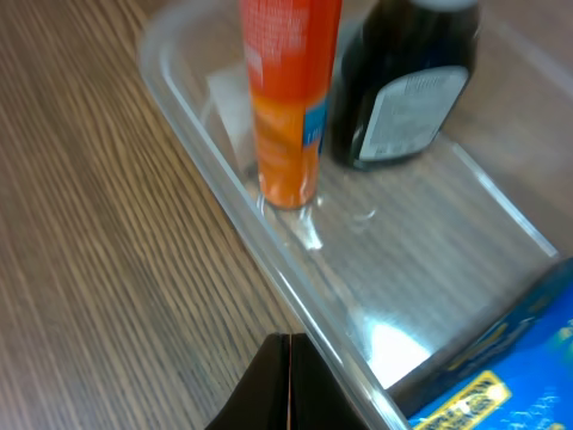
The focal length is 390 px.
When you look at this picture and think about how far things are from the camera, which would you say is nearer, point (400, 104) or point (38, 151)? That would be point (400, 104).
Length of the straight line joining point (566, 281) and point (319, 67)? I'd say 12.8cm.
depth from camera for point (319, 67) 11.0cm or so.
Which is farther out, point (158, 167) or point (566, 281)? Point (158, 167) is farther.
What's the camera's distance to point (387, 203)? 19.5cm, roughly.
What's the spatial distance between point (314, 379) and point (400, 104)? approx 11.8cm
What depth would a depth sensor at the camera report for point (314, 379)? 6.8cm from the camera.
